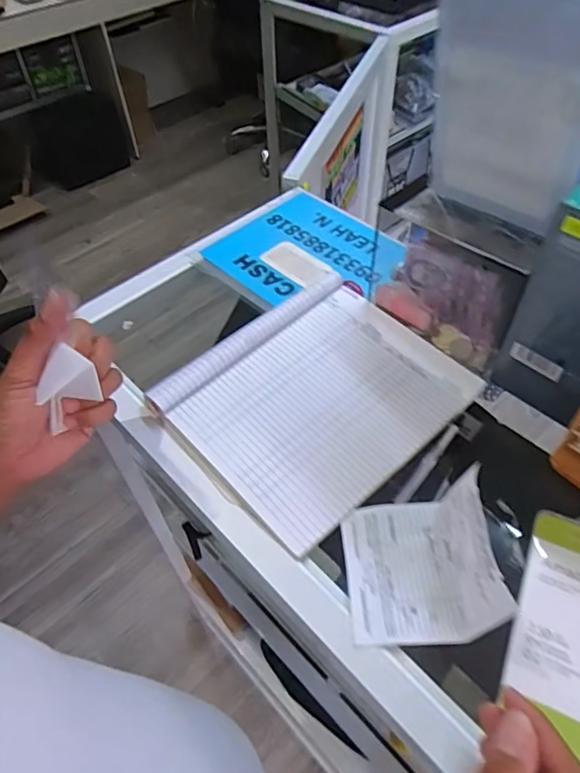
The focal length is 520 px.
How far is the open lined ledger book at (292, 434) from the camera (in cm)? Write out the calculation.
Opposite edges: (223, 486), (400, 323)
True size ~ 23.1 cm
Size in the image = sqrt((400 - 223)**2 + (486 - 323)**2) = 241 px
Depth = focal length * true size / size in the image = 520 * 23.1 / 241 = 49.8 cm
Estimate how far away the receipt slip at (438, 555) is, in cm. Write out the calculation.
Opposite edges: (478, 464), (357, 645)
True size ~ 15.8 cm
Size in the image = sqrt((478 - 357)**2 + (645 - 464)**2) = 218 px
Depth = focal length * true size / size in the image = 520 * 15.8 / 218 = 37.7 cm
